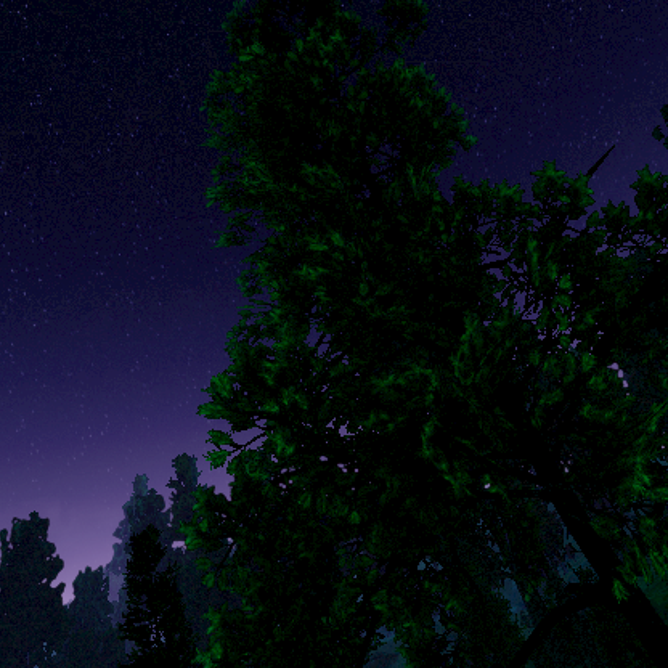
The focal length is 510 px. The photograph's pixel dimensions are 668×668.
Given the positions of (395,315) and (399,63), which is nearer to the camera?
(395,315)

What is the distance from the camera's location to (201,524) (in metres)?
4.99

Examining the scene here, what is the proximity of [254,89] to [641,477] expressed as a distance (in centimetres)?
683

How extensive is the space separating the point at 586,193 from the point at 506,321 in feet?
4.72

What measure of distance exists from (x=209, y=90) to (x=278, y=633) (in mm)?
10445

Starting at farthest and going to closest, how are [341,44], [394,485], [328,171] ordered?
[341,44], [328,171], [394,485]

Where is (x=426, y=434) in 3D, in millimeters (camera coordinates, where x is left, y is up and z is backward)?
(-670, -701, -3690)

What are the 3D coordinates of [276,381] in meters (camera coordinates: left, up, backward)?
(0.39, -0.32, -3.72)

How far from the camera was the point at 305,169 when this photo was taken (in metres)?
6.21

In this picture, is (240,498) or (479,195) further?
(479,195)

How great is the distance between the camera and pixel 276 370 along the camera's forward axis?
145 inches

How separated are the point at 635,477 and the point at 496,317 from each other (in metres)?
43.7

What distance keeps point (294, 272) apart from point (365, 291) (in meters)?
0.94

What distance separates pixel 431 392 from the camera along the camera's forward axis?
3760mm

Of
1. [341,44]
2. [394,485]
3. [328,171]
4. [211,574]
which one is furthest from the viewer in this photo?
[341,44]

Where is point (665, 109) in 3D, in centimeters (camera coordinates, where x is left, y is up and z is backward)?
(-4241, 2870, -6046)

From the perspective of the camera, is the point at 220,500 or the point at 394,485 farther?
the point at 220,500

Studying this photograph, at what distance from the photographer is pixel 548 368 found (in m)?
3.74

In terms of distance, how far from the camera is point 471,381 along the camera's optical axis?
3751 millimetres

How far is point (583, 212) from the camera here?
4.47 m

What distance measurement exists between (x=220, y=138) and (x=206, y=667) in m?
8.46

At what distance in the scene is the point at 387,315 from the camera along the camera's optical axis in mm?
5497

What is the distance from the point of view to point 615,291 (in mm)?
5682
